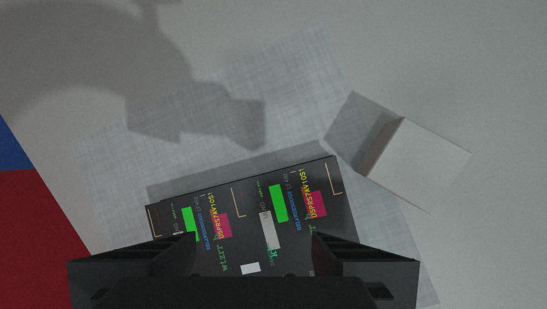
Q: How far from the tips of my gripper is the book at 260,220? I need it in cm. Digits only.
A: 8.5
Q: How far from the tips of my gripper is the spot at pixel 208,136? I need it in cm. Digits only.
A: 15.1
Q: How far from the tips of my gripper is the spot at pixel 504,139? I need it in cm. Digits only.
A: 23.9
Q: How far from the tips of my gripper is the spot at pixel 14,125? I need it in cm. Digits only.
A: 36.4
